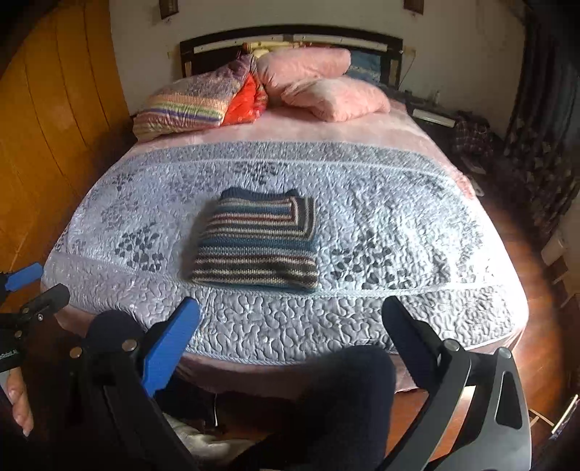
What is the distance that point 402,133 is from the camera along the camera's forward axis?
924mm

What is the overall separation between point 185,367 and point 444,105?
8.392 feet

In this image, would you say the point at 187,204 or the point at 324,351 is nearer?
the point at 324,351

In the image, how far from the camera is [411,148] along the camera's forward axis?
2.707 ft

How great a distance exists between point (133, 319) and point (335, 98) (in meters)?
1.08

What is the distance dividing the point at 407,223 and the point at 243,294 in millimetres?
452

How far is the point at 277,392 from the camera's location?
419 millimetres

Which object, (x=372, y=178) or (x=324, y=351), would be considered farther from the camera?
(x=372, y=178)

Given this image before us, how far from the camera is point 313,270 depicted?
0.40 metres

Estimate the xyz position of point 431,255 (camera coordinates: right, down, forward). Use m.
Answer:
(0.347, 0.045, 0.469)

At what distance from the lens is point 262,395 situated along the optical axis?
1.474 ft

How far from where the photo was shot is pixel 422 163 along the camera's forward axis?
2.424 ft

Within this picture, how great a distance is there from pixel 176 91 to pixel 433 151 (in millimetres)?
1279

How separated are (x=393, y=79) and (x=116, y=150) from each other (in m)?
2.67

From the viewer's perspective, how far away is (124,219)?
55.5 centimetres

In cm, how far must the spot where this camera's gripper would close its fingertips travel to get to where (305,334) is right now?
27.8

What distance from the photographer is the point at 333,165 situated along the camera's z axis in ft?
2.31

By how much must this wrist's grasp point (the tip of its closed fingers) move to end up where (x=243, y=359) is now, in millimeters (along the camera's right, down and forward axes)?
(-88, 181, 215)

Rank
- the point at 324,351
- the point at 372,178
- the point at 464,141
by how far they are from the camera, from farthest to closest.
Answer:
the point at 464,141
the point at 372,178
the point at 324,351

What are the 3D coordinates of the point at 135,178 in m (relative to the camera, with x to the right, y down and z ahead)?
(-0.625, -0.238, 0.692)

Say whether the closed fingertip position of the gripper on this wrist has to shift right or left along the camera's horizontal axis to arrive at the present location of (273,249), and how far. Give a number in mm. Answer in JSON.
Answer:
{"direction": "left", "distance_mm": 38}

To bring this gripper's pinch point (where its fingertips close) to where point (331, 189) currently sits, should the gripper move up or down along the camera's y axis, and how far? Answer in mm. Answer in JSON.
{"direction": "up", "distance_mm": 178}

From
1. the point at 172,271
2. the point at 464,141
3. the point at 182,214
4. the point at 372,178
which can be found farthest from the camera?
the point at 464,141

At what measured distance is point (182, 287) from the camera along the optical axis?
43.0 centimetres

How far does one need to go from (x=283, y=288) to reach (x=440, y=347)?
0.36 metres

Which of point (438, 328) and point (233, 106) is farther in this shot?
point (233, 106)

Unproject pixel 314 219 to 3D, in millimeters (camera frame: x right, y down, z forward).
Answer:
(48, -41, 476)
